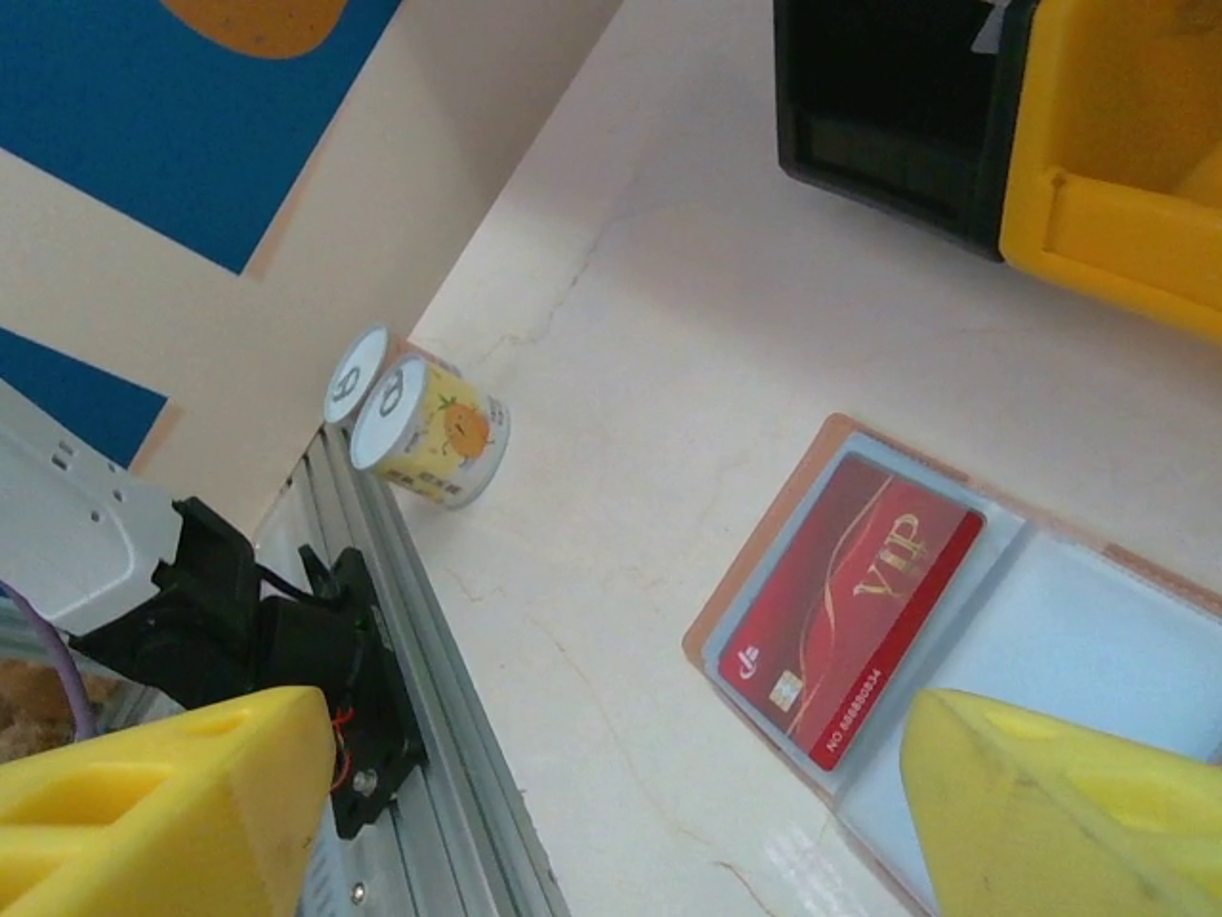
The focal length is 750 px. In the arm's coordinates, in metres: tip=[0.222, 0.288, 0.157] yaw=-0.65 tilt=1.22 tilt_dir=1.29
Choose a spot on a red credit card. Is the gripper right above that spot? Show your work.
Red credit card: at (821, 640)
Going straight down, the gripper lands at: (1037, 844)
Offset right in the picture ≈ -0.043 m
Offset up in the picture ≈ 0.059 m
Picture right, in the arm's axes = (cos(yaw), sin(yaw)) = (cos(-0.65), sin(-0.65)) = (0.796, -0.605)
Picture up, in the arm's axes = (-sin(yaw), cos(yaw)) = (0.605, 0.796)
Move = offset right × picture right + offset up × picture up = -0.043 × (0.796, -0.605) + 0.059 × (0.605, 0.796) = (0.001, 0.073) m
New position = tip + move = (0.222, 0.288) + (0.001, 0.073) = (0.223, 0.361) m
Length of the move = √(0.001² + 0.073²) = 0.073 m
Lined up (within 0.02 m)? 0.073 ≥ 0.02, so no
